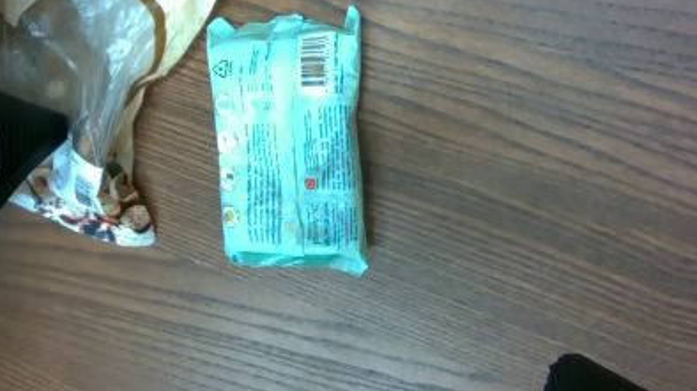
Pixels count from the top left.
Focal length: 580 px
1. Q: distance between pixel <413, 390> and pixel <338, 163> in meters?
roughly 0.135 m
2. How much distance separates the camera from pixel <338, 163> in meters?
roughly 0.274 m
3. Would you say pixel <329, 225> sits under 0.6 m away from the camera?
yes
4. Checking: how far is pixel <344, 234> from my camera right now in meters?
roughly 0.281 m
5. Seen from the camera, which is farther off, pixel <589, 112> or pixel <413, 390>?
pixel <413, 390>
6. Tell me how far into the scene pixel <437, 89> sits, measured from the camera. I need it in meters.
roughly 0.282 m
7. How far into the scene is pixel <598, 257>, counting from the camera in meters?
roughly 0.287 m
